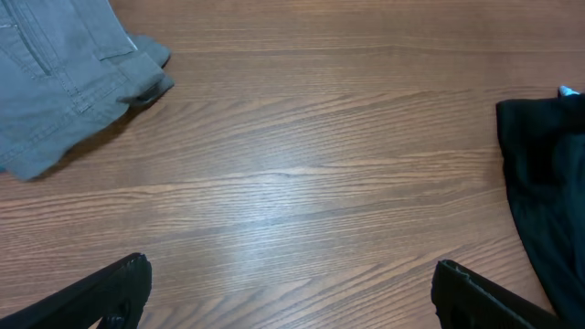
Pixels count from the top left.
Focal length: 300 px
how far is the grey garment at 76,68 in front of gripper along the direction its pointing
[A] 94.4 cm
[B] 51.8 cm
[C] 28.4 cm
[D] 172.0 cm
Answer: C
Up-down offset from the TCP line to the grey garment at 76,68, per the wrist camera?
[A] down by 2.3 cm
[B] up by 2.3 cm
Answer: B
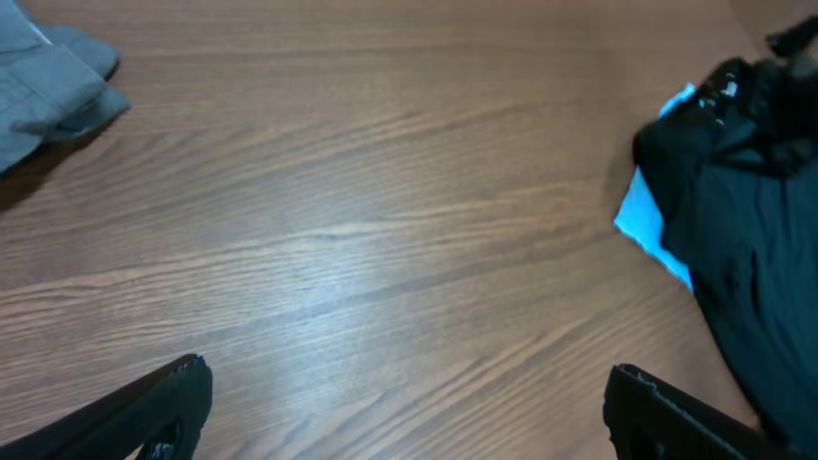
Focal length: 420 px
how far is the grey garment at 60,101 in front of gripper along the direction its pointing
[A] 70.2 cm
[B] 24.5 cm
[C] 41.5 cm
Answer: B
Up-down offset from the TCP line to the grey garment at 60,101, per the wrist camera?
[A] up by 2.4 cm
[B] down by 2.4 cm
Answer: A
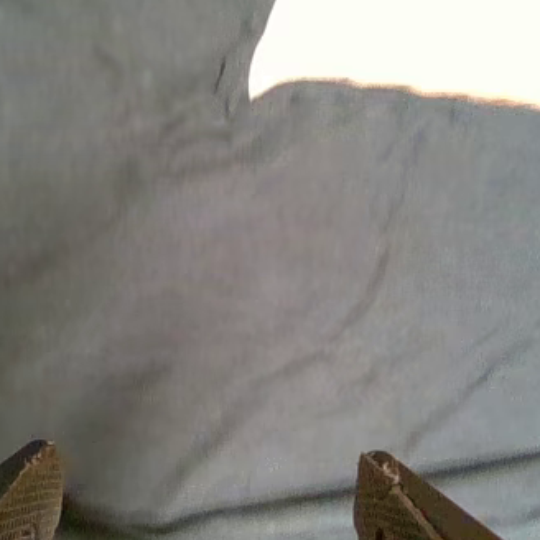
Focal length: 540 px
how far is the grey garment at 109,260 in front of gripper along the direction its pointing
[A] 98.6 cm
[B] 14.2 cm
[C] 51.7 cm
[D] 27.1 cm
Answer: B
